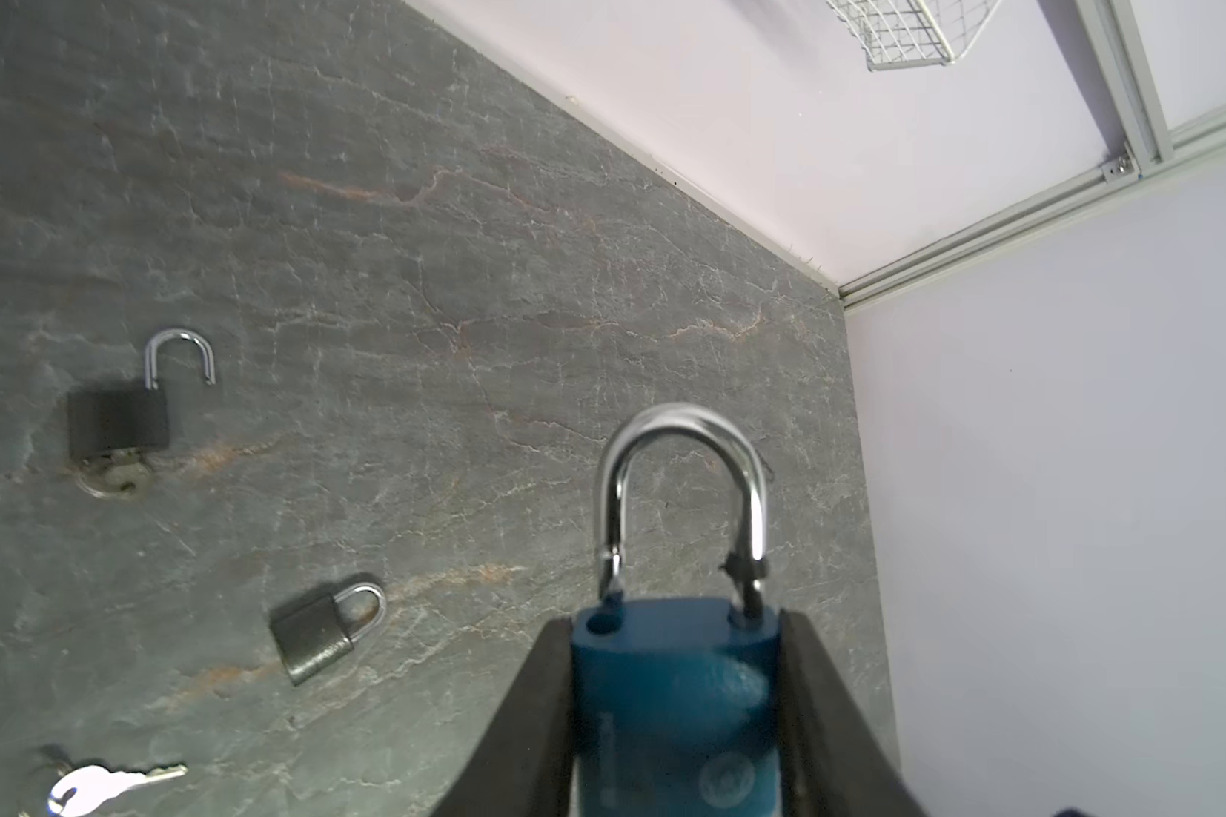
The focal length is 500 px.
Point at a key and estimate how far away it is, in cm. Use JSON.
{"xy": [95, 784], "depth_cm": 20.9}
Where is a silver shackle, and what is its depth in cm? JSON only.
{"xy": [688, 419], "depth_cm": 9.1}
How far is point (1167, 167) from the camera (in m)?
0.575
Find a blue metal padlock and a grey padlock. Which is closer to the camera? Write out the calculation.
Blue metal padlock: pixel (673, 660), depth ≈ 8.1 cm
Grey padlock: pixel (312, 636), depth ≈ 25.8 cm
Compare the depths: 8.1 < 25.8
Closer to the camera: blue metal padlock
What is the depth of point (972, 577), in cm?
62.1
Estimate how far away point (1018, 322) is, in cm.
66.0
